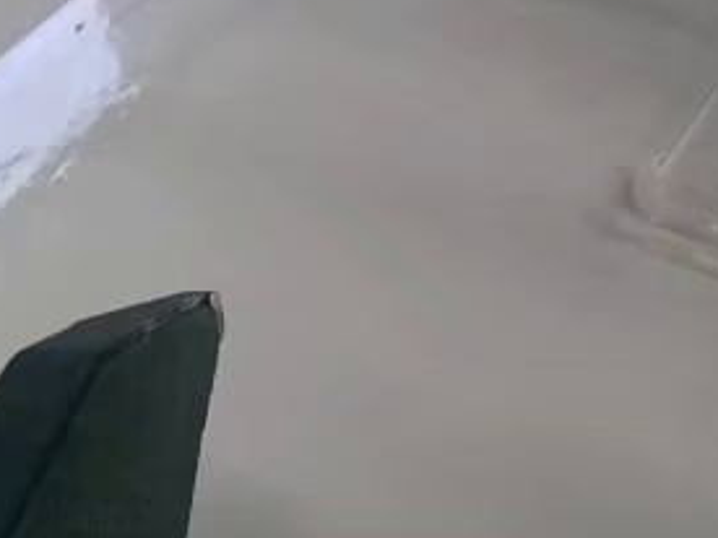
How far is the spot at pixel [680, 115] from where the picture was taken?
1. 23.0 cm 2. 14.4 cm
1
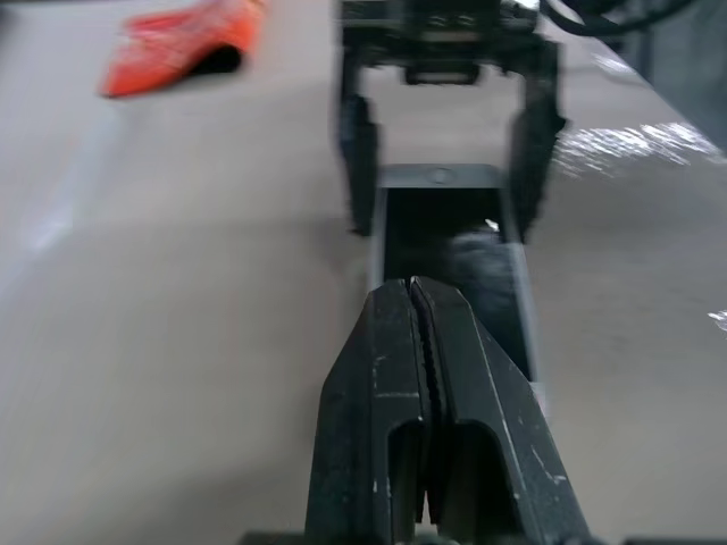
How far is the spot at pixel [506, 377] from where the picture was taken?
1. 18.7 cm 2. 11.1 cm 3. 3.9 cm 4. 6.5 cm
4
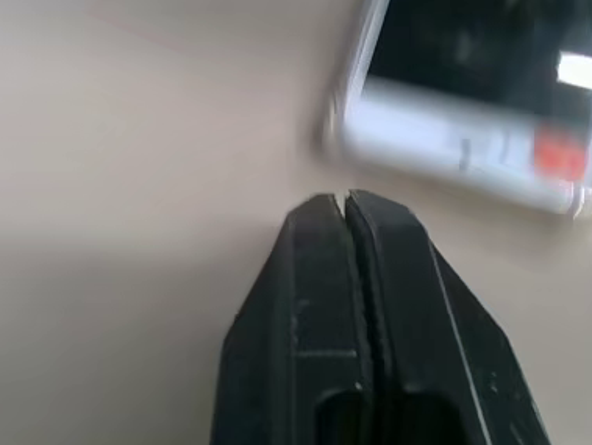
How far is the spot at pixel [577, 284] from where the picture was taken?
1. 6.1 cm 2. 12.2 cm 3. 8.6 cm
2
